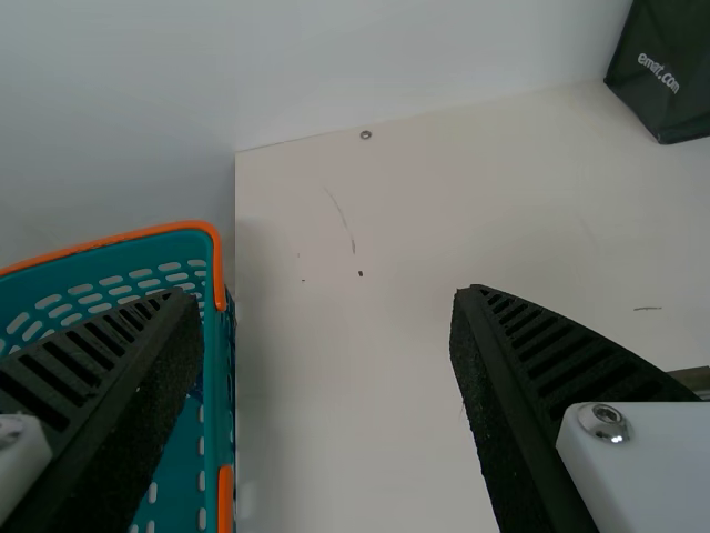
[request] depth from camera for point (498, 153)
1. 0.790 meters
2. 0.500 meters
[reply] 2
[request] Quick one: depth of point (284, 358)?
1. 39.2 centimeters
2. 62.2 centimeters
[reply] 1
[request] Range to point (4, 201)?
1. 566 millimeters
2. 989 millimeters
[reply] 1
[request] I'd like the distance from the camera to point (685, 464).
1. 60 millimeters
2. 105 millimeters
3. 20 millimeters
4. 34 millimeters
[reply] 1
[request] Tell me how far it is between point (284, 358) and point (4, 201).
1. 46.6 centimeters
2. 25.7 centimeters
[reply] 1
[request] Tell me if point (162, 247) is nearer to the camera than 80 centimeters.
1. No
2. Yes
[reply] 2
